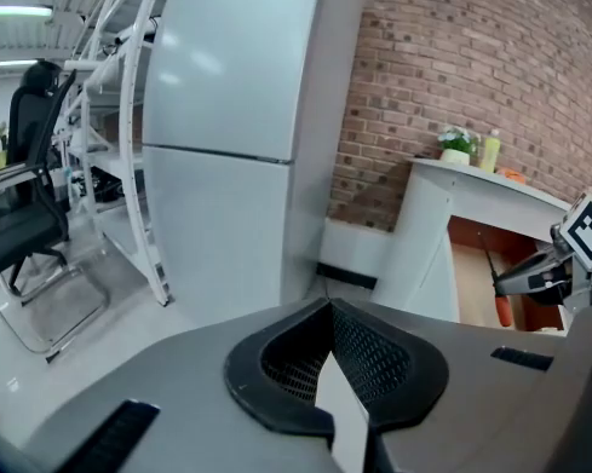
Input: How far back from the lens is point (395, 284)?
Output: 54.3 centimeters from the camera.
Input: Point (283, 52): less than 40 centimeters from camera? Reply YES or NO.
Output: YES
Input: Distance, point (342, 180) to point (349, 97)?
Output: Best guess: 40.9 centimeters.
